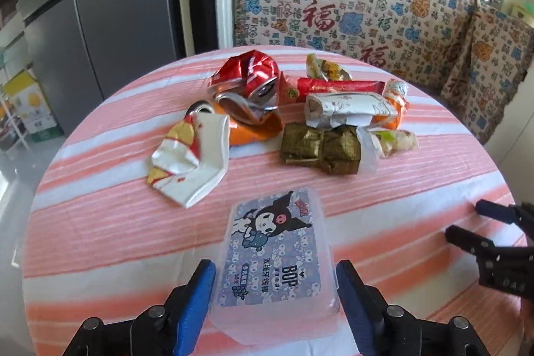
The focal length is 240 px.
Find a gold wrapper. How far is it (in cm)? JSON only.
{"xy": [333, 150], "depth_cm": 20.1}
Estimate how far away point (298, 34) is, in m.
0.69
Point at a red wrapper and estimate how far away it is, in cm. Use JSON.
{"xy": [292, 89], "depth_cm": 23.1}
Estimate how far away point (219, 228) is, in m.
0.17
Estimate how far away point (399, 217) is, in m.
0.18
